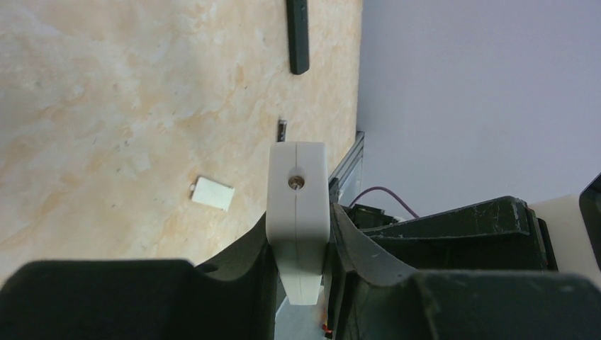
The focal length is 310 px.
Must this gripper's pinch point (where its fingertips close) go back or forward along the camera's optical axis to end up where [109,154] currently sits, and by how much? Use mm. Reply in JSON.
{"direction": "forward", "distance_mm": 56}

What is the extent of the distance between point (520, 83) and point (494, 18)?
0.140 m

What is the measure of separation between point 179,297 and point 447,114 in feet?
2.526

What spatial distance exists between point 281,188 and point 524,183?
797 mm

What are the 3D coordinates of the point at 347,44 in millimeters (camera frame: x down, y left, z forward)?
(-242, -81, 587)

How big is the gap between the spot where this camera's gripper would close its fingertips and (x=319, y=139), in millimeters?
416

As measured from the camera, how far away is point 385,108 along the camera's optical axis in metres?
0.765

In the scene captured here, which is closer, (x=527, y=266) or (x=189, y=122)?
(x=527, y=266)

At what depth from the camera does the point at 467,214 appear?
0.175m

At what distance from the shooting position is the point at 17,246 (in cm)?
16.8

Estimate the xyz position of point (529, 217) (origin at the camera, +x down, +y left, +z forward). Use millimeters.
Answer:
(26, -122, 165)

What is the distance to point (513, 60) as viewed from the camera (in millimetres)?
599

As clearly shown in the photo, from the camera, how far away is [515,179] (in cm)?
70.9

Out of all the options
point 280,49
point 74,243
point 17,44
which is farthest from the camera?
point 280,49

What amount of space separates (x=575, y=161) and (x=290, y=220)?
78.8cm

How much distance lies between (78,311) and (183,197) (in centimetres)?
26.2

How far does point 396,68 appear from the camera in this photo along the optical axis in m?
0.705

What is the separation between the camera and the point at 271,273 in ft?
0.318

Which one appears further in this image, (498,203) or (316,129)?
(316,129)

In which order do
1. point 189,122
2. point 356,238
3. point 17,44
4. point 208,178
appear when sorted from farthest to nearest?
1. point 208,178
2. point 189,122
3. point 17,44
4. point 356,238

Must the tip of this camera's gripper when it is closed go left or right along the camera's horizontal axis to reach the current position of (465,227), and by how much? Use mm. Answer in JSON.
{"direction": "right", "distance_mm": 91}

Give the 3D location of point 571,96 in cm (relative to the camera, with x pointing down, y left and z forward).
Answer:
(-14.2, -51.5, 58.5)

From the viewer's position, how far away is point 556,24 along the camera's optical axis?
1.786 feet

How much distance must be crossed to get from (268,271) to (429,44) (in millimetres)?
691

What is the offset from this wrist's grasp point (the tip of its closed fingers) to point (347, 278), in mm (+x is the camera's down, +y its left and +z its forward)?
(10, -11, -67)

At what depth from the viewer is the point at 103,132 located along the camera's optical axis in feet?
0.650

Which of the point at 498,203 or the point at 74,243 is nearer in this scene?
the point at 498,203
